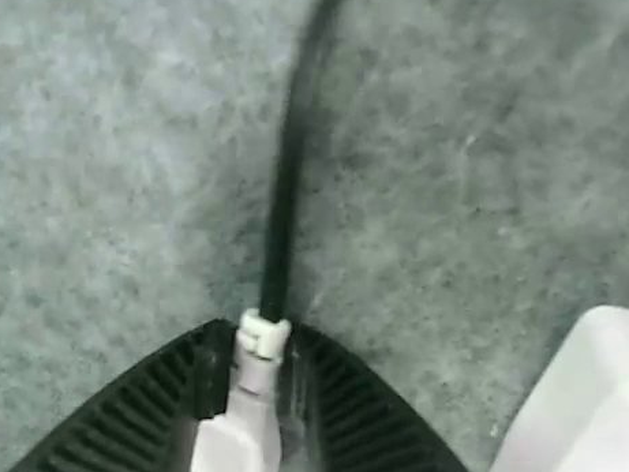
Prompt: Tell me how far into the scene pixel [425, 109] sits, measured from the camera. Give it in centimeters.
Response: 10.2

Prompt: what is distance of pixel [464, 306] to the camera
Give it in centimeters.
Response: 11.6

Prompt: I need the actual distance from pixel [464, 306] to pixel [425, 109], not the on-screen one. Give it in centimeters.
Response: 3.8

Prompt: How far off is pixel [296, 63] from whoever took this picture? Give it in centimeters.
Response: 9.9

